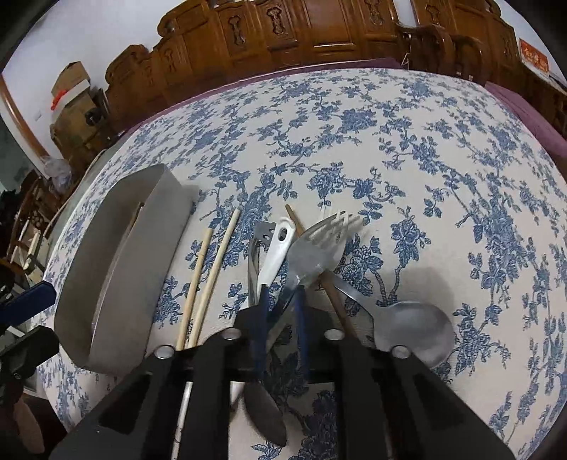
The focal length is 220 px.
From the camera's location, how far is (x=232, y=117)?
334mm

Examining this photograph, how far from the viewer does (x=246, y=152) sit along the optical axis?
251 mm

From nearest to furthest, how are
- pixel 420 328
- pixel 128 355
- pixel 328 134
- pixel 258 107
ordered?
pixel 420 328
pixel 128 355
pixel 328 134
pixel 258 107

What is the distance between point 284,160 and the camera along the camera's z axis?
0.221m

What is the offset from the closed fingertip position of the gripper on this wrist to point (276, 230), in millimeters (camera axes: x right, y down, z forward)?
(-5, -43, 31)

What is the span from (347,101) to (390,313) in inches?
11.69

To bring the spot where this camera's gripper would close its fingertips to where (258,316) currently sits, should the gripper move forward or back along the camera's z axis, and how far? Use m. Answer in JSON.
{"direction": "back", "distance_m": 0.040}

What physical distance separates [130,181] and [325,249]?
0.806 ft

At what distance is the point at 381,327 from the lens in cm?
11.0

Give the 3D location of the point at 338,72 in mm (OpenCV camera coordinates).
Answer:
(124, -367, 365)

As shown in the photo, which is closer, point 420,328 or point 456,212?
point 420,328

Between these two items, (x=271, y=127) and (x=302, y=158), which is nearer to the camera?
(x=302, y=158)

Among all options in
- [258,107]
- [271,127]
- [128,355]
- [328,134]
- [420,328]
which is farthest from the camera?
[258,107]

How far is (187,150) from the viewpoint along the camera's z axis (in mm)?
311

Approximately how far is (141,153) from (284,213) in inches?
17.13

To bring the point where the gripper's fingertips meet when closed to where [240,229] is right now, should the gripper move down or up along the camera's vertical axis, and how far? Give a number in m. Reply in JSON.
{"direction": "up", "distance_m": 0.044}

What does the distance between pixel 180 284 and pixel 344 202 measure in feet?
0.504

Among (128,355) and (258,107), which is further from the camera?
(258,107)

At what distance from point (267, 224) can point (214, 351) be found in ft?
0.408

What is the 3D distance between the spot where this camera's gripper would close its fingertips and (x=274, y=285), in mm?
20

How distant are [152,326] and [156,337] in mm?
11

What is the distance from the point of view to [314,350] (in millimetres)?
67

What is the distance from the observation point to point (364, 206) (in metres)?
0.163

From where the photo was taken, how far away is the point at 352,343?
0.227 feet

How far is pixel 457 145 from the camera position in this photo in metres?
0.171

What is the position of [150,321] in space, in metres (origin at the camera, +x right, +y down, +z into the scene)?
(-0.114, 0.071, 0.154)

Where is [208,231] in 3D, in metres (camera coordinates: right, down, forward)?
(-0.067, -0.006, 0.191)
